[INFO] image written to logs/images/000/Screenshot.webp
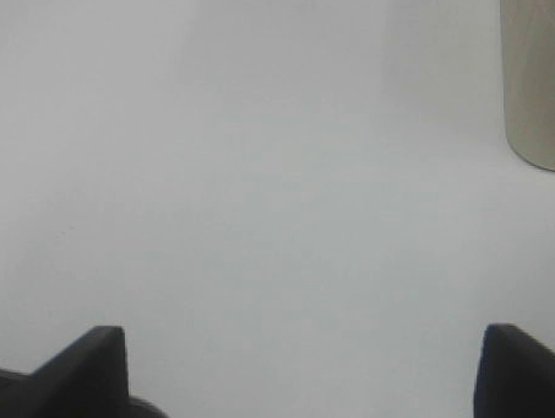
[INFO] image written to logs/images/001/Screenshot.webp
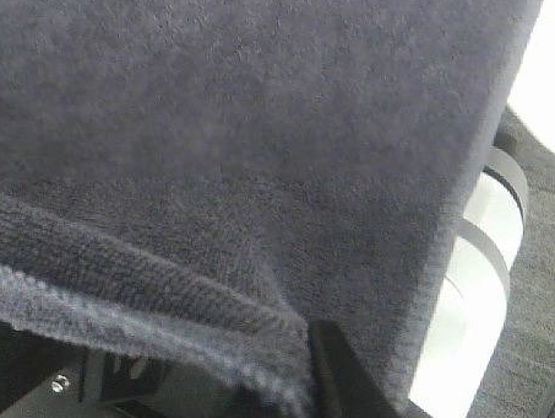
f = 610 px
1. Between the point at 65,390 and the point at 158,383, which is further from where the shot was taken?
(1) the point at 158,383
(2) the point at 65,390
1
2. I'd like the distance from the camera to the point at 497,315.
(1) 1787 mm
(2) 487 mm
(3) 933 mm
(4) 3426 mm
2
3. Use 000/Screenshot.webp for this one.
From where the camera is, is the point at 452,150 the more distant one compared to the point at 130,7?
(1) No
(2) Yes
1
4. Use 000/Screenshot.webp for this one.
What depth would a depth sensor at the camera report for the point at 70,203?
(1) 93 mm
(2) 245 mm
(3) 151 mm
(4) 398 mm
4
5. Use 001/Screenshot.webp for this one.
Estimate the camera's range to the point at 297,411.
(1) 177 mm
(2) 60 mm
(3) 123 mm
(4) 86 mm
4
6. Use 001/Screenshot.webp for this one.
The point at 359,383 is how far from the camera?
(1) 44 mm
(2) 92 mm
2
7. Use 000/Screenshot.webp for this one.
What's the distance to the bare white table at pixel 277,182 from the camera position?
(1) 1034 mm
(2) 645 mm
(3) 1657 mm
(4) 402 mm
4
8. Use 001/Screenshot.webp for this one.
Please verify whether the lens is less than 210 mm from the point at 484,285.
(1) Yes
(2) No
2
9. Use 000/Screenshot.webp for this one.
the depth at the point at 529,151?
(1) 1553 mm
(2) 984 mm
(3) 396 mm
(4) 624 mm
3
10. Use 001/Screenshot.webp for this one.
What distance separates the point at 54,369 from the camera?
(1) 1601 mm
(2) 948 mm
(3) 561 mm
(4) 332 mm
4
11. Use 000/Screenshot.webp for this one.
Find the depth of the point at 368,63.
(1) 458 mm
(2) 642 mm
1
